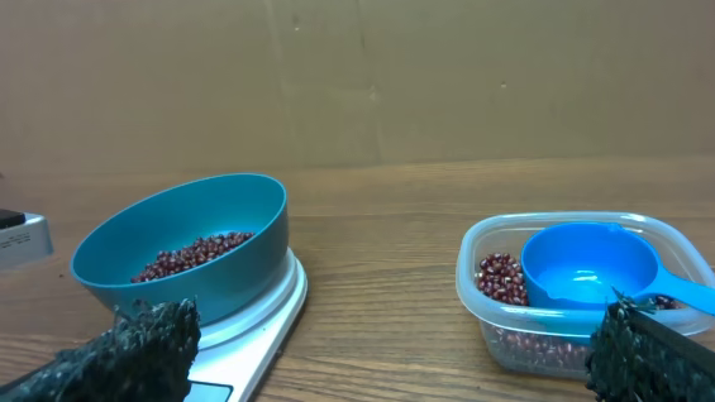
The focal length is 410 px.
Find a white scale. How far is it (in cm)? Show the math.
Position in the image: (243, 339)
Edges: (225, 317), (279, 352)
Apparent size = √((279 − 225)² + (352 − 317)²) = 64 px
Physical size ≈ 5.0 cm
Depth = focal length × physical size / apparent size = 410 × 5.0 / 64 = 32.0 cm
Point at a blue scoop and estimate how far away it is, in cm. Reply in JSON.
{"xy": [586, 258], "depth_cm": 31.8}
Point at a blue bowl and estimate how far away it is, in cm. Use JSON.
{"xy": [223, 204], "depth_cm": 42.0}
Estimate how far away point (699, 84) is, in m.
0.53
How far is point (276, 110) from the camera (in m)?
0.66
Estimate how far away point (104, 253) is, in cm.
34.4
